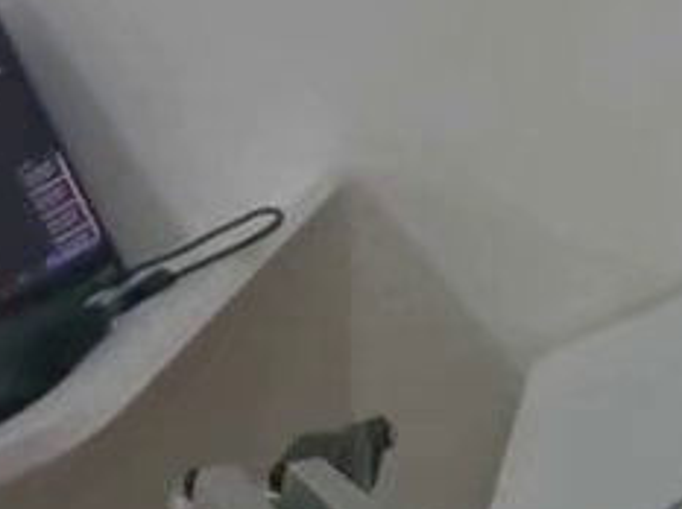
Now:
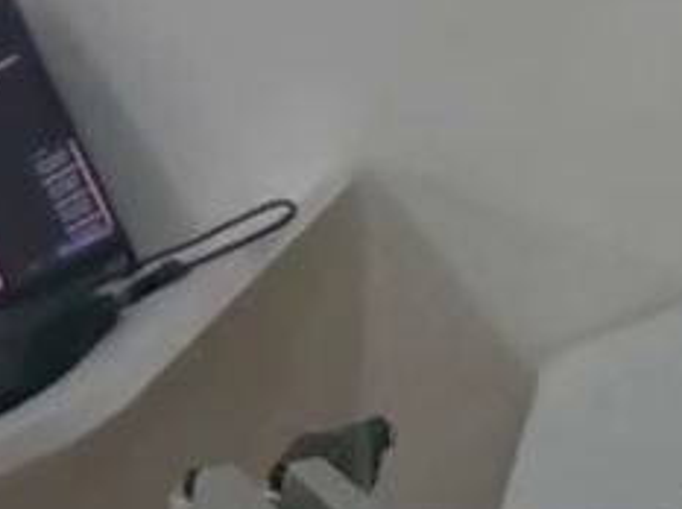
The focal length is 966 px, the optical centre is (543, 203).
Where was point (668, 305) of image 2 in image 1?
[653, 303]
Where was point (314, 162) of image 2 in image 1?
[300, 168]
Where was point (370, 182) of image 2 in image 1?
[355, 187]
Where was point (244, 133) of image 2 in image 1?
[229, 141]
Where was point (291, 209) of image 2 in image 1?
[278, 216]
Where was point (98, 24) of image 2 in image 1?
[81, 36]
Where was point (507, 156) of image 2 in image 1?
[491, 159]
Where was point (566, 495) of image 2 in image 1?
[555, 492]
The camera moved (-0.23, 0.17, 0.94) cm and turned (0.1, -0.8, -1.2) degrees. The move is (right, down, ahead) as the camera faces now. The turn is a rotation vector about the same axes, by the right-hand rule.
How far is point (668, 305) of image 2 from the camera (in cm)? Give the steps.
In image 1: (653, 303)
Lens distortion: small
With the camera's turn undone = (653, 303) rotated by (-0.1, 0.8, 1.2) degrees = (665, 307)
Shift in x = 665 - 668 = -3 px, too small to triangulate
Estimated depth ≈ 71.3 cm
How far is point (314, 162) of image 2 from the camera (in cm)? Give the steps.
In image 1: (300, 168)
Lens distortion: small
With the camera's turn undone = (300, 168) rotated by (-0.1, 0.8, 1.2) degrees = (315, 165)
Shift in y = 165 - 162 = 3 px, too small to triangulate
Estimated depth ≈ 72.6 cm
